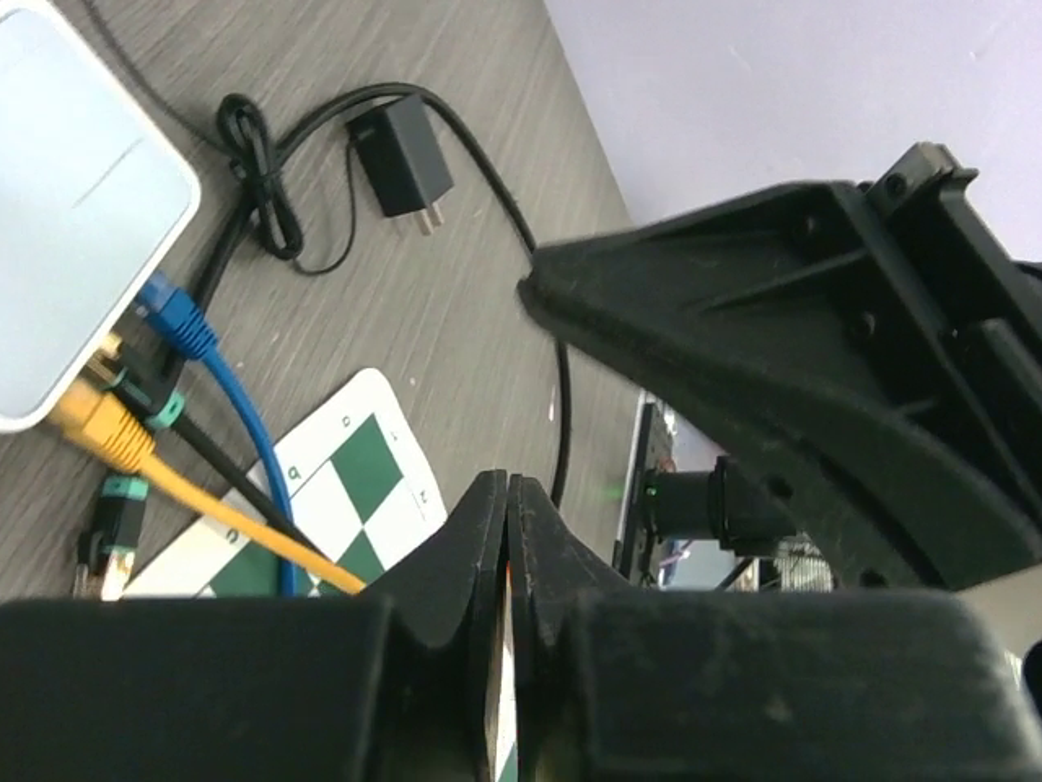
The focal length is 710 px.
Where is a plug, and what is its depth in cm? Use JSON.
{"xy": [393, 137], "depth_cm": 32.2}
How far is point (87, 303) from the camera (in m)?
0.188
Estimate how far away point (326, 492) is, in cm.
29.6
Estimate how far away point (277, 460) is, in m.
0.263
